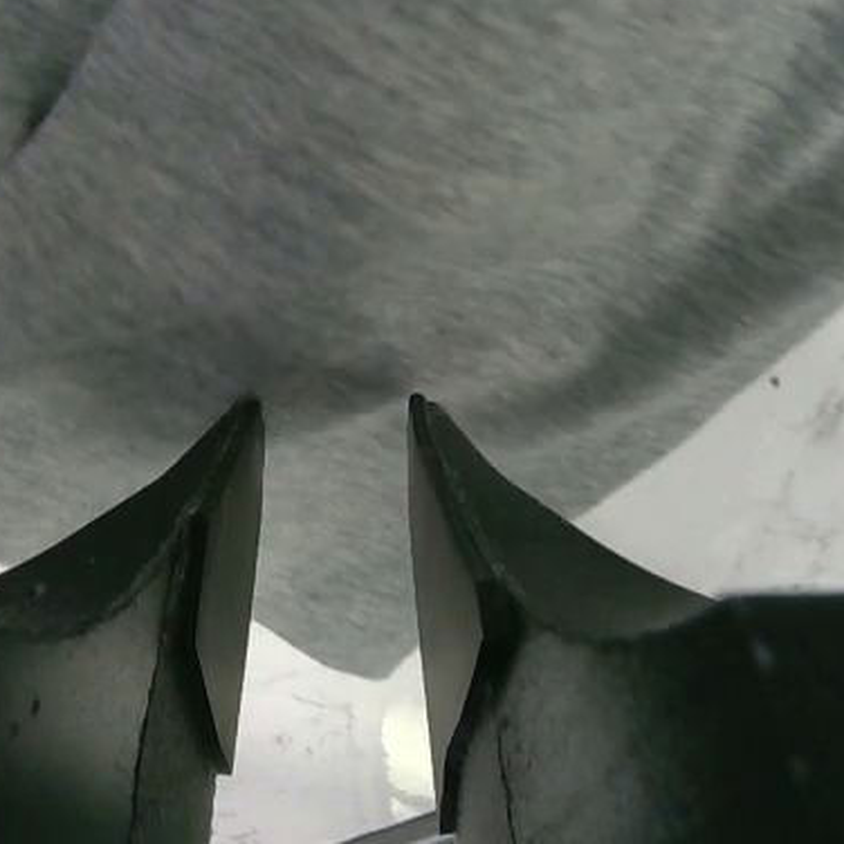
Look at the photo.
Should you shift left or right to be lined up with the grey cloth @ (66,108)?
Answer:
left
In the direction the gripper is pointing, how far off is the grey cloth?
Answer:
1.1 cm
